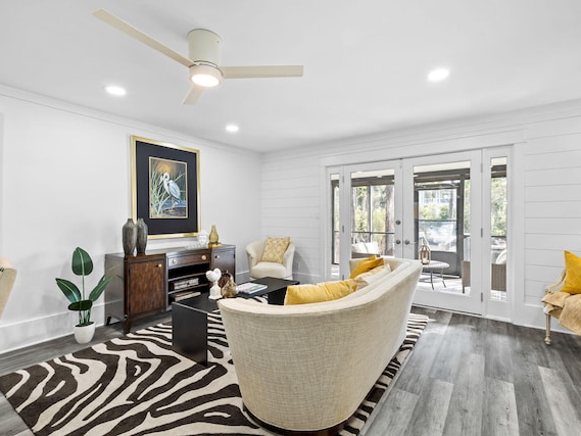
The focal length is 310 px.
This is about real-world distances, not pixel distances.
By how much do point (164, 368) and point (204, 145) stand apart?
3.26 meters

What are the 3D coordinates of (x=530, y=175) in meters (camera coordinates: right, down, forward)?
(2.65, -0.47, 3.40)

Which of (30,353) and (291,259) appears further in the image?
(291,259)

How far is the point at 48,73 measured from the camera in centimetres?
260

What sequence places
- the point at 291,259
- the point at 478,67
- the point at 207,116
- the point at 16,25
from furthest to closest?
the point at 291,259 > the point at 207,116 > the point at 478,67 > the point at 16,25

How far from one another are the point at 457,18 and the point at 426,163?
2.36 m

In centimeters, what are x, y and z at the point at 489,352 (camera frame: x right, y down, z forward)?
(179, 122, 277)

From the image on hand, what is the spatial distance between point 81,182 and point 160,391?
2445 millimetres

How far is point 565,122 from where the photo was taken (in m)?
3.24

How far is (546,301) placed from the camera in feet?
9.39

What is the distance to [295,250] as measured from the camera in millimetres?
5343

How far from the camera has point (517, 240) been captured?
137 inches

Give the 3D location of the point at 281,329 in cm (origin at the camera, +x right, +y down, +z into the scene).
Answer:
(-4, 54, 149)

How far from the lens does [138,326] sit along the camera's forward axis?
136 inches

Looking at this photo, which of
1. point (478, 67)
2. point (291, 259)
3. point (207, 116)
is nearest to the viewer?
point (478, 67)

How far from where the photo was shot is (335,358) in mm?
1542

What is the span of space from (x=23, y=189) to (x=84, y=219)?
592 mm

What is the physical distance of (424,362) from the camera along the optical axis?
2.58 meters

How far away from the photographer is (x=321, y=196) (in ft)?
16.5

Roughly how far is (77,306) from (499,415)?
359cm

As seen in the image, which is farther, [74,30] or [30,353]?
[30,353]

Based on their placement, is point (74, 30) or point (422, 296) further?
point (422, 296)

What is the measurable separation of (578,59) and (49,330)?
5291mm
